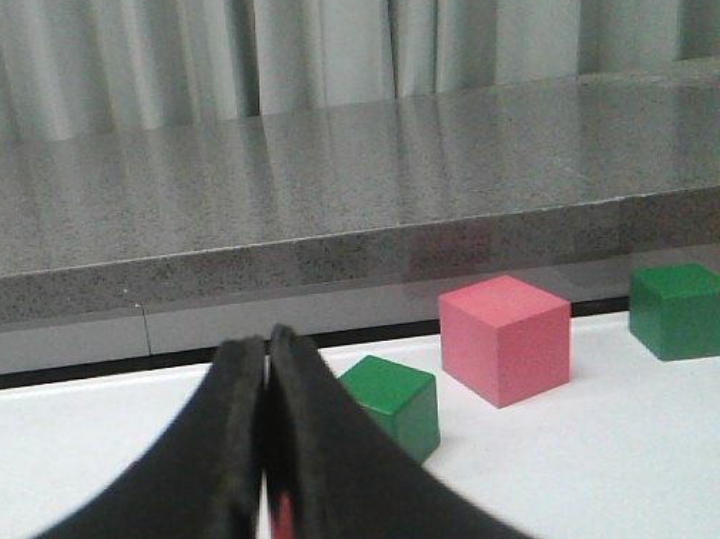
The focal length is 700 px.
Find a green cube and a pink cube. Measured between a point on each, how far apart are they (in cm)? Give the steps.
Green cube: pixel (398, 395), depth ≈ 40.6 cm
Pink cube: pixel (506, 328), depth ≈ 44.7 cm
Gap in the image plane ≈ 8.3 cm
Depth gap = 44.7 - 40.6 = 4.1 cm
Straight-line distance = √(gap in the image plane² + depth gap²) = √(8.3² + 4.1²) = 9.3 cm
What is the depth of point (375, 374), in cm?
43.0
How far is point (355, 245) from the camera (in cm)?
53.7
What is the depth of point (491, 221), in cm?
53.2
